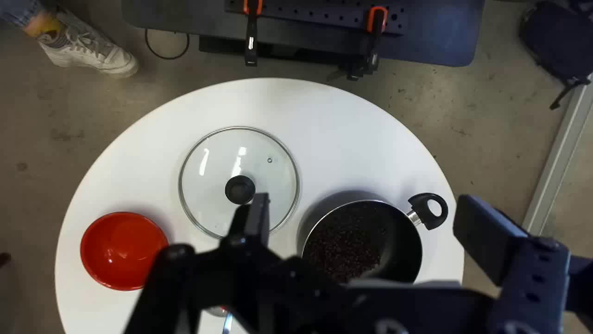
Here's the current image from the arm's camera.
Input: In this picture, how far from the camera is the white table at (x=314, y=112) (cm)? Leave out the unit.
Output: 71.0
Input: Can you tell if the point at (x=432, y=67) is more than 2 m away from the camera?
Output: Nope
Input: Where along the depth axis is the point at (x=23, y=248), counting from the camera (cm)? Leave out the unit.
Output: 145.3
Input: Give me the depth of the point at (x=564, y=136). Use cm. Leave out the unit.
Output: 159.3
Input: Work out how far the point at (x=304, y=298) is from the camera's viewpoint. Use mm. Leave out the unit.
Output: 83
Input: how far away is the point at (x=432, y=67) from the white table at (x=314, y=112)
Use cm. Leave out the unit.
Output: 102.3
